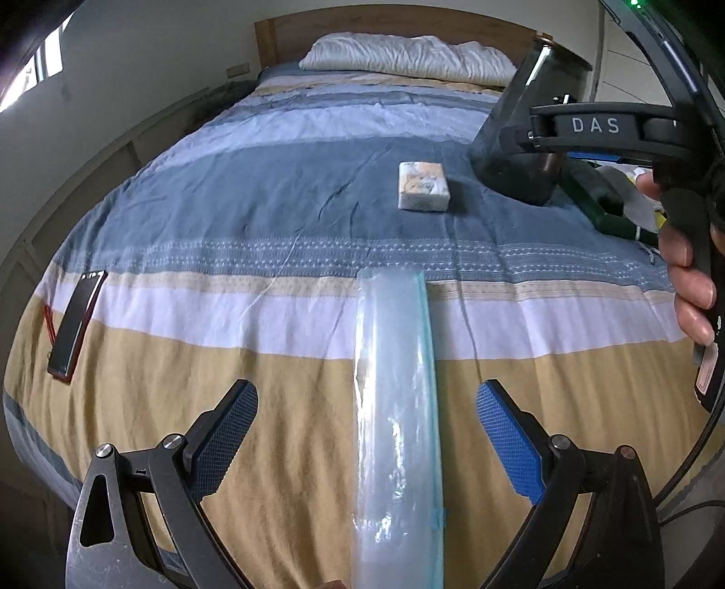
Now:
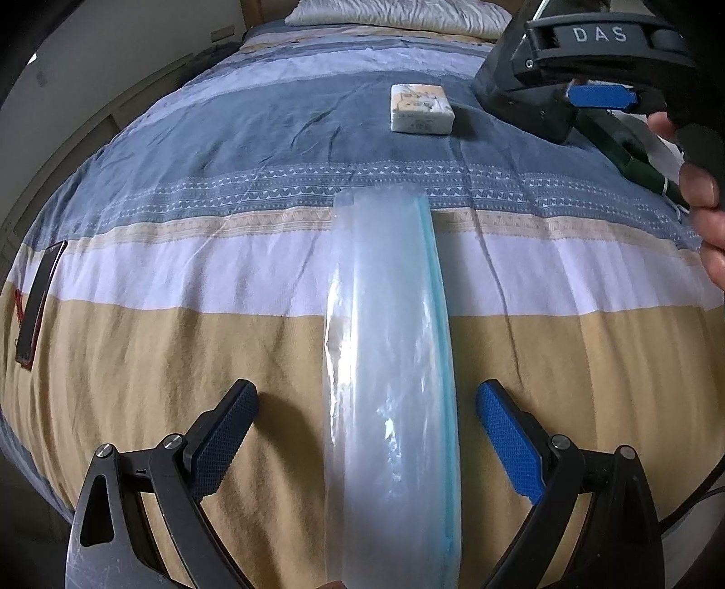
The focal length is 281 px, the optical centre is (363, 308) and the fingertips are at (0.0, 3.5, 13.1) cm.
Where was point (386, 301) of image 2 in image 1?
[394, 350]
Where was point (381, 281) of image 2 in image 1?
[391, 336]
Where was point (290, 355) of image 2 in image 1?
[328, 386]
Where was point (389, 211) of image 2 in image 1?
[396, 285]
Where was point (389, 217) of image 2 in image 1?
[396, 289]
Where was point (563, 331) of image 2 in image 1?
[520, 370]
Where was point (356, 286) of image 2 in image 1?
[374, 339]
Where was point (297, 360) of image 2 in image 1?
[333, 389]
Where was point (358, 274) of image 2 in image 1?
[376, 331]
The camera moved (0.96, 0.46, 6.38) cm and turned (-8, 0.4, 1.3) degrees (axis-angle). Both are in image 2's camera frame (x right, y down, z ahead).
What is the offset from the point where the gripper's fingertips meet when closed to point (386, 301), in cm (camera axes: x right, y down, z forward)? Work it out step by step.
Same point in image 1: (394, 350)
Lens distortion: small
Corrected for the turn = (394, 350) rotated by (8, -0.4, -1.3) degrees = (392, 310)
Parallax in y = 310 - 301 = 9 px, too small to triangulate
Depth by eye: about 11.7 cm
Right of the camera = (x - centre x) * depth / focal length = (386 - 363) * 11.7 / 281 = 1.0 cm
Down from the camera = (y - centre y) * depth / focal length = (301 - 308) * 11.7 / 281 = -0.3 cm
Offset = (right, down, depth) - fingertips = (1.0, -0.3, 11.7) - (0.0, 3.5, 13.1) = (1.0, -3.8, -1.4) cm
Would closing now pinch that exact spot? no
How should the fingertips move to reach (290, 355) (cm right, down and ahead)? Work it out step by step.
Same point in image 1: (328, 386)
Lens distortion: small
Corrected for the turn = (328, 386) rotated by (8, -0.4, -1.3) degrees = (328, 346)
Parallax in x = 328 - 290 = 38 px
Pixels from centre = 328 - 363 = -35 px
Depth = (focal length * move right - pixels from centre * move ahead) / parallax = (281 * 0.96 - (-35) * 6.38) / 38 = (269.76 - (-223.3)) / 38 = 493.06 / 38 = 13.0 cm
Right of the camera: about -3.5 cm
Down from the camera: about 2.3 cm
Offset = (right, down, depth) - fingertips = (-3.5, 2.3, 13.0) - (0.0, 3.5, 13.1) = (-3.5, -1.2, -0.1) cm
Would closing now pinch that exact spot? maybe
